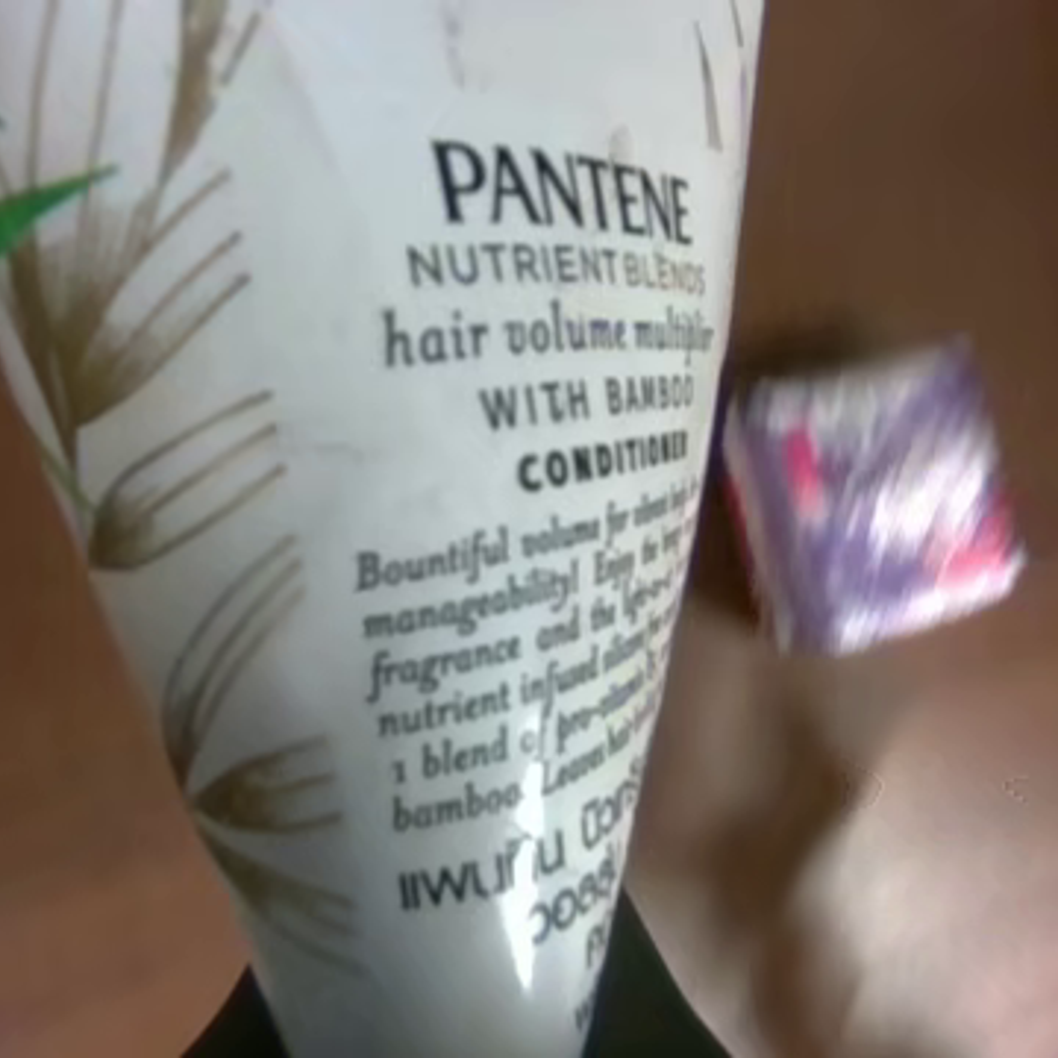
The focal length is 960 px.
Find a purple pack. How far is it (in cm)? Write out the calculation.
Pixel: (880, 539)
Endpoints: (840, 375), (902, 632)
Size in pixels = sqrt((902 - 840)^2 + (632 - 375)^2) = 264 px
Physical size: about 12.9 cm
Depth = focal length * physical size / size in pixels = 960 * 12.9 / 264 = 46.9 cm
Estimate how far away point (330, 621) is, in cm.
6.6
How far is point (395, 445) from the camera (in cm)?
6.5
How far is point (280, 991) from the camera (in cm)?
6.8
